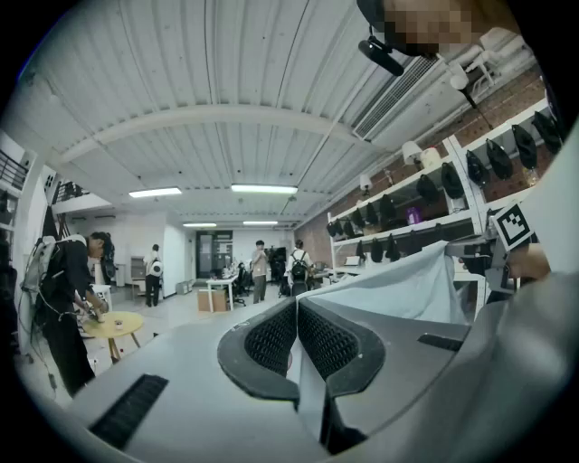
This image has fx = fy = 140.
the point at 266,116 depth (from camera) (metres) = 1.2
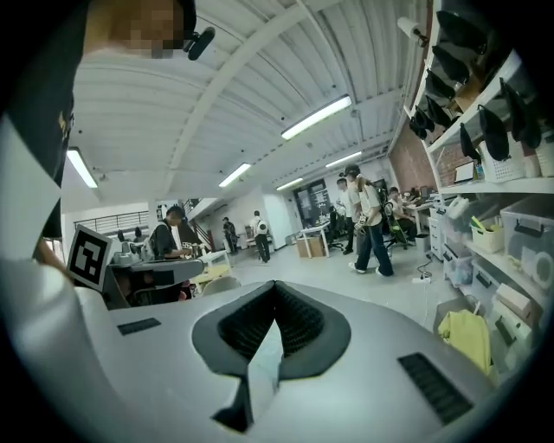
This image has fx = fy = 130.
the point at 382,277 depth (from camera) (metres) = 1.4
